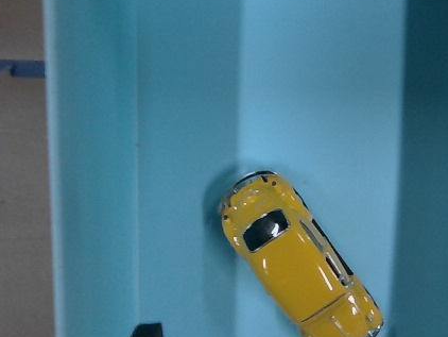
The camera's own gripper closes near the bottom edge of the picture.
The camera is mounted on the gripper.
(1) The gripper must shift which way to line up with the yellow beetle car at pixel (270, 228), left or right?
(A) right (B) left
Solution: B
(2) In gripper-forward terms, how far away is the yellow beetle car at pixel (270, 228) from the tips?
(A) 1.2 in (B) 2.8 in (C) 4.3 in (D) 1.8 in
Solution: C
